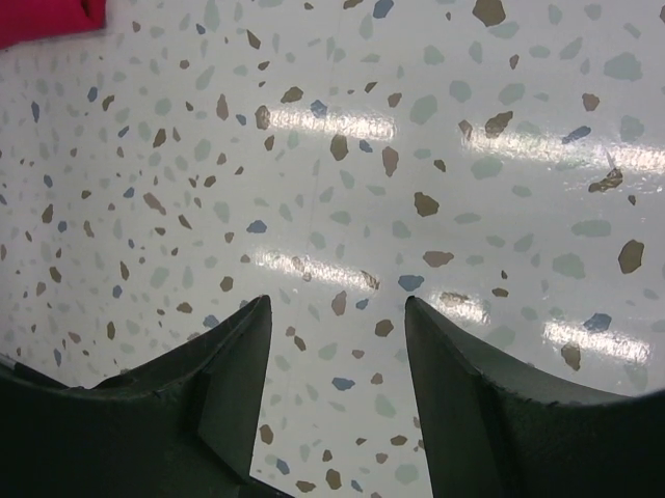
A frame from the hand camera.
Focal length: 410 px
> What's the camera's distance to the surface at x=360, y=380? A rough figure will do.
about 13 in
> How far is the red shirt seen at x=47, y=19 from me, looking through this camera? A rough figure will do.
about 15 in
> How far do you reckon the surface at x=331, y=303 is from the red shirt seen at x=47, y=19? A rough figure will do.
about 15 in
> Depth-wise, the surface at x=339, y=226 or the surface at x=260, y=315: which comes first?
the surface at x=260, y=315
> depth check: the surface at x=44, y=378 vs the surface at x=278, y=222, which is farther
the surface at x=44, y=378
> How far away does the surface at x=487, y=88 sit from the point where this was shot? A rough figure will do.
about 10 in
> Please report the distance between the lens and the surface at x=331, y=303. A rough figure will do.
about 13 in
